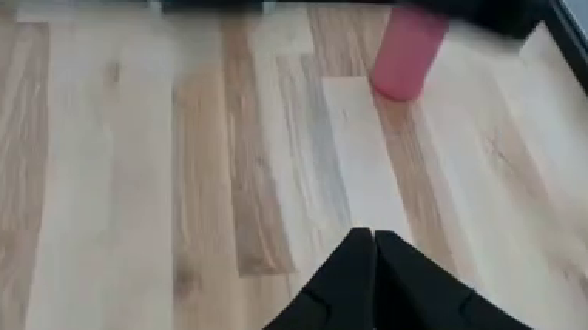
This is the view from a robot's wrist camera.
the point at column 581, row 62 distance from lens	20in
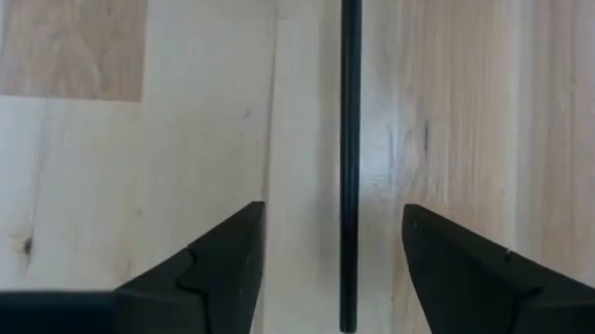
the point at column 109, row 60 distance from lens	5in
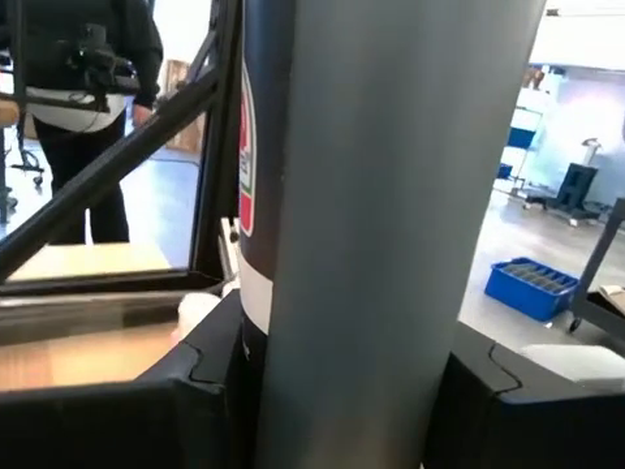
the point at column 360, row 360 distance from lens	3in
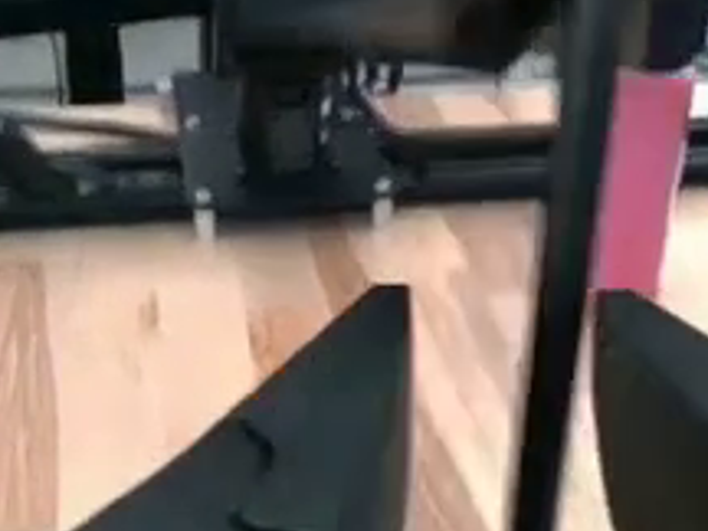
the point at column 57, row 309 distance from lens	22in
